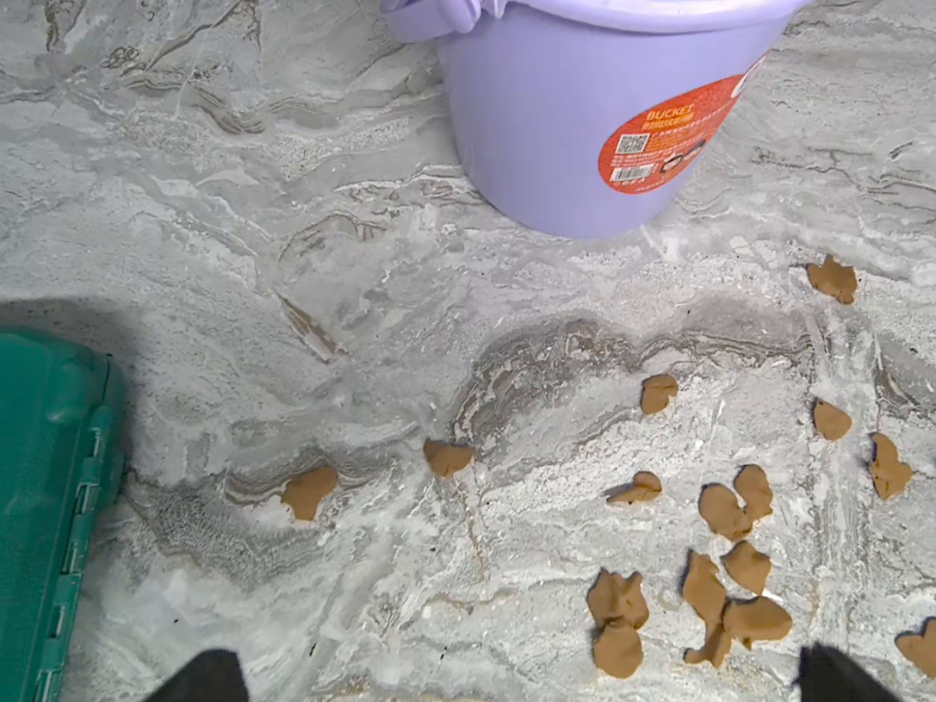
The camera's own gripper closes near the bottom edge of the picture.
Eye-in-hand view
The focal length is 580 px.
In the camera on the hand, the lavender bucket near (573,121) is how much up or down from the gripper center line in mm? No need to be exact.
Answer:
Should be 61 mm up.
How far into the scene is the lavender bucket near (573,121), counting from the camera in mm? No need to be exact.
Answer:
Maybe 254 mm.
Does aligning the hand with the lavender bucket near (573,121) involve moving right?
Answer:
yes
